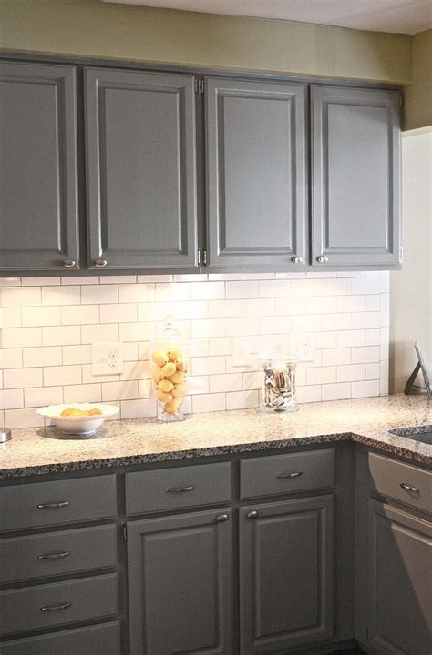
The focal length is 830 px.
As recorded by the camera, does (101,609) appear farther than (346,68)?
No

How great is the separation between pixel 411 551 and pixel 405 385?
1.23 m

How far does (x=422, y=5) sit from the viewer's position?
3.17m

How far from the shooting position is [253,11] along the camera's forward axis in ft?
10.5

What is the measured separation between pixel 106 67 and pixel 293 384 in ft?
4.91

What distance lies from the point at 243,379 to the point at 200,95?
4.03 ft

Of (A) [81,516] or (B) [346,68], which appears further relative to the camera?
(B) [346,68]

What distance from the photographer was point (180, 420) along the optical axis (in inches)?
133

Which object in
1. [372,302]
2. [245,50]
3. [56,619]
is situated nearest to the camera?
[56,619]

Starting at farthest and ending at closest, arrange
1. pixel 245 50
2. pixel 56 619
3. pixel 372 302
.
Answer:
pixel 372 302, pixel 245 50, pixel 56 619

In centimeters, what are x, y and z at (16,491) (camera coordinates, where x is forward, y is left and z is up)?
(269, 65, -54)

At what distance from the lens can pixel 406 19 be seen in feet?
11.0

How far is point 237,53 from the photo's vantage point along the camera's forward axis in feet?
10.6

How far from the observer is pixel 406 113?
3.59 metres

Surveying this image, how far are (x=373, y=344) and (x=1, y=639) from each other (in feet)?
6.91

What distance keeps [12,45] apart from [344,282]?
5.84 feet

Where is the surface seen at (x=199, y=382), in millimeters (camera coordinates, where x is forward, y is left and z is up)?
(3562, 73, -238)

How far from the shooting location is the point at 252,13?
322cm

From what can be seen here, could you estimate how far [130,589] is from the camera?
9.36 ft

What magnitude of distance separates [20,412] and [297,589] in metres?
1.27

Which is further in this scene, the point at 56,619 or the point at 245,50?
the point at 245,50

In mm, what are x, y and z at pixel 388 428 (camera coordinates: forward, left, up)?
(3188, -667, -389)

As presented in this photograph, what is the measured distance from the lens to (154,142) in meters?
3.13
